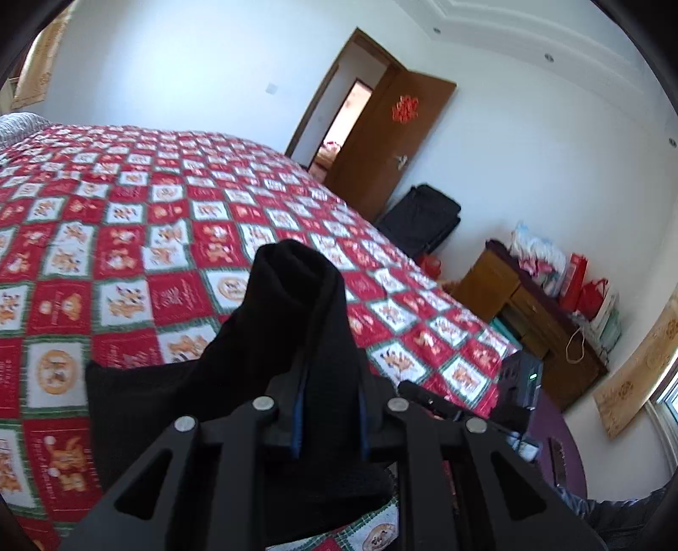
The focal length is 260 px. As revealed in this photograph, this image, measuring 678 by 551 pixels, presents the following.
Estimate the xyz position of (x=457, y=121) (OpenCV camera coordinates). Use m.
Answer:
(1.234, -1.636, 1.919)

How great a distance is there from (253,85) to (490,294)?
2489 millimetres

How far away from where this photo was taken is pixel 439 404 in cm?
21.8

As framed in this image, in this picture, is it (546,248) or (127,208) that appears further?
(546,248)

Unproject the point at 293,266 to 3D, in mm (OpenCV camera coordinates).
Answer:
(-20, -12, 134)

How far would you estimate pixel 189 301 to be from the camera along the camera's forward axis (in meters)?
0.308

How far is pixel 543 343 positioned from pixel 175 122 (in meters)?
3.133

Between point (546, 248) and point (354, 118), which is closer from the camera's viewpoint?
point (546, 248)

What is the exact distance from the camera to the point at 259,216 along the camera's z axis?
0.581m

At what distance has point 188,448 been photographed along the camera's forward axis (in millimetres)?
56

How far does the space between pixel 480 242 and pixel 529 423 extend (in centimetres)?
216.6

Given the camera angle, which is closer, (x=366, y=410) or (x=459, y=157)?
(x=366, y=410)

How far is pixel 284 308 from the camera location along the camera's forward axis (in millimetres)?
124

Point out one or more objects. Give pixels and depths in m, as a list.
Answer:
- wooden cabinet (530, 305): 1.207 m
- black suitcase (424, 216): 2.200 m
- open brown door (382, 140): 2.462 m
- black pants (297, 288): 0.131 m

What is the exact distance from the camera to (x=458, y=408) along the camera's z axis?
19.7cm

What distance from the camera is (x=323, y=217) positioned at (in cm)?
79.7

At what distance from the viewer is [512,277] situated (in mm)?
1275

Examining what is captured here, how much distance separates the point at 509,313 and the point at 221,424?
173.8cm
